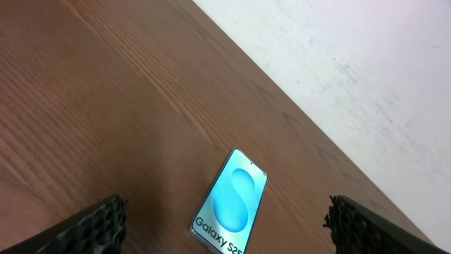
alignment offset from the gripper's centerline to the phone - Left: 0.1 in and down: 5.3 in.
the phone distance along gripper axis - 4.6 in.
